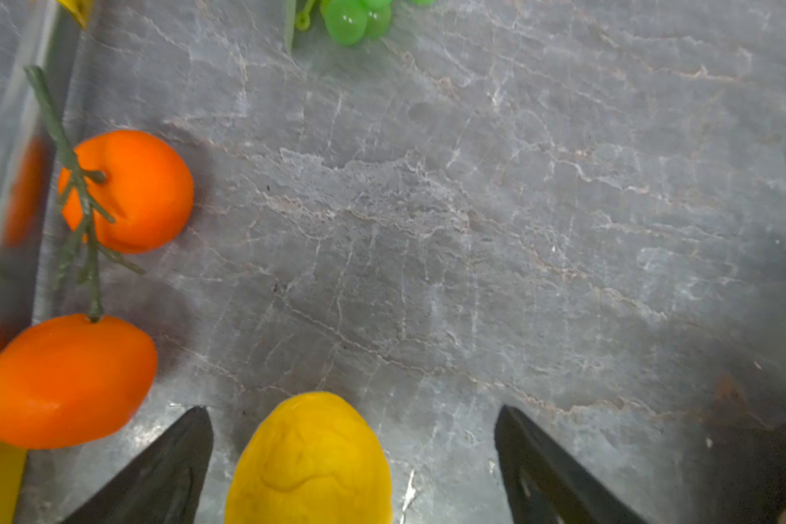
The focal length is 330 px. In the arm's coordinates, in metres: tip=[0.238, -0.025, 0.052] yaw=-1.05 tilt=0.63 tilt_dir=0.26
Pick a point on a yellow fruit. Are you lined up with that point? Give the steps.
Yellow fruit: at (310, 465)
Going straight down, the gripper lands at: (339, 396)
Offset right in the image: about -0.011 m
Offset up in the image: about -0.013 m
Image right, in the arm's axes = (cos(yaw), sin(yaw)) = (cos(-1.05), sin(-1.05)) = (0.498, -0.867)
Image up, in the arm's axes = (-sin(yaw), cos(yaw)) = (0.867, 0.498)
Move = offset right * image right + offset up * image up = -0.011 * (0.498, -0.867) + (-0.013) * (0.867, 0.498) = (-0.017, 0.003) m
Goal = tip + move = (0.238, -0.025) + (-0.017, 0.003) = (0.221, -0.022) m
Length of the move = sqrt((-0.017)^2 + 0.003^2) = 0.017 m
Lined up (within 0.02 m)? 0.017 < 0.02, so yes
